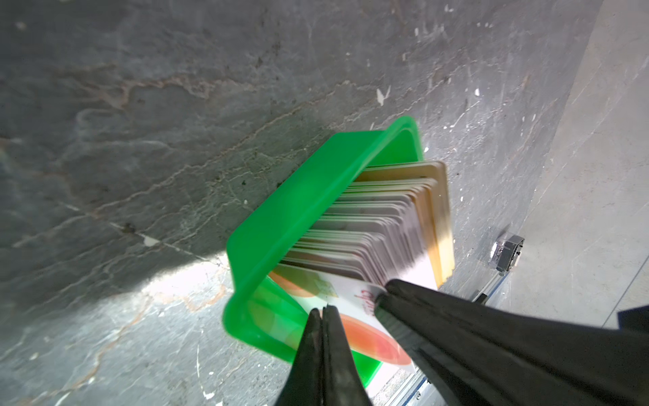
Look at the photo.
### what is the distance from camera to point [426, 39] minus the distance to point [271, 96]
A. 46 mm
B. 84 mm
A

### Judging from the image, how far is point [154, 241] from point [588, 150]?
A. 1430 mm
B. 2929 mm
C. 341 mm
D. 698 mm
D

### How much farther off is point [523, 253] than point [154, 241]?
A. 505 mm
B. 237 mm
A

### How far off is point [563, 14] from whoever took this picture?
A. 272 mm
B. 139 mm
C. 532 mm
A

